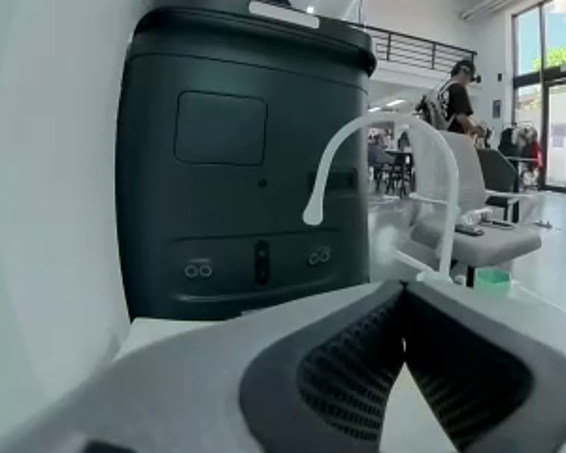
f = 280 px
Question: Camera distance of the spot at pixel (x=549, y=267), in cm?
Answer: 163.9

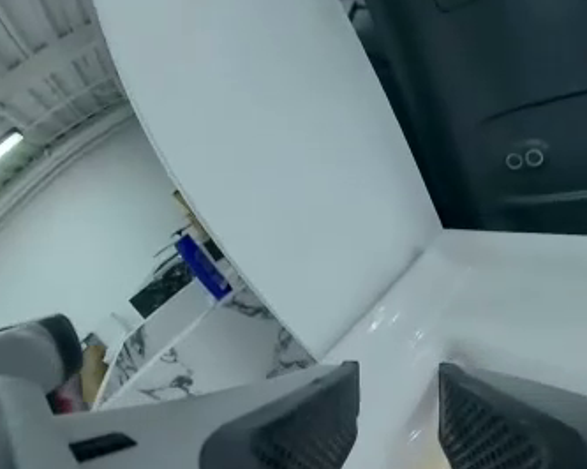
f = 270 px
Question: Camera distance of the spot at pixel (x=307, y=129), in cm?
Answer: 25.5

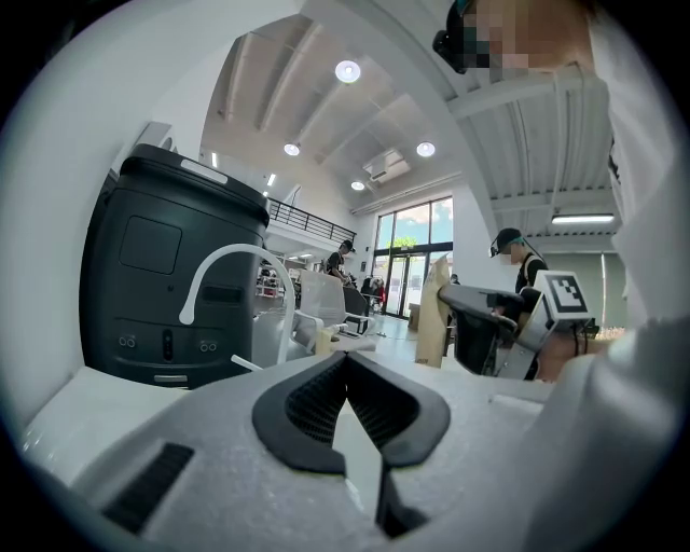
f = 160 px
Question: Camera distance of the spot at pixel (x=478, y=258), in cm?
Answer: 342.4

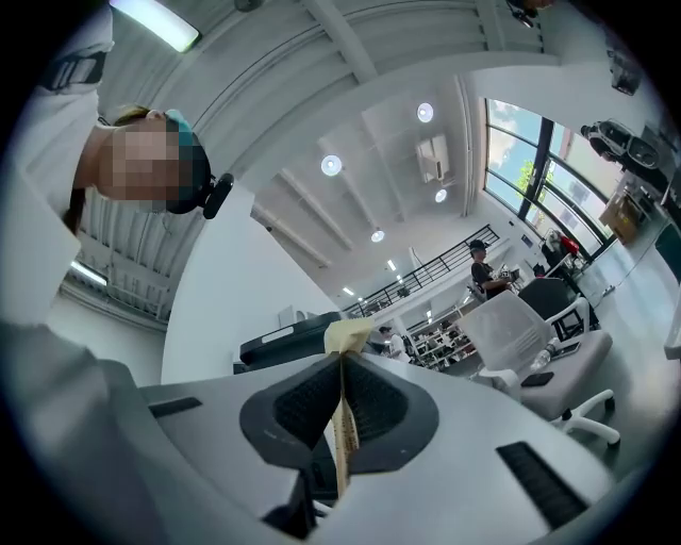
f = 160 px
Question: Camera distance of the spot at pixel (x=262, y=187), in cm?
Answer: 125.7

